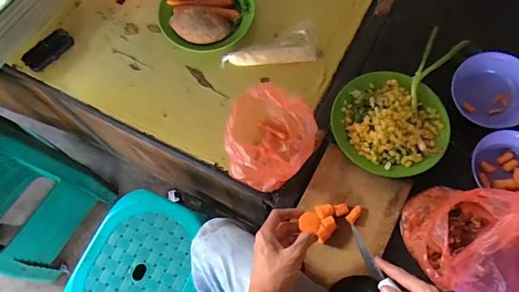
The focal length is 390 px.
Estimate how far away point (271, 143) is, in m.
0.634
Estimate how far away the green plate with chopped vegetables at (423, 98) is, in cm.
73.9
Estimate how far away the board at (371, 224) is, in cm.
69.6
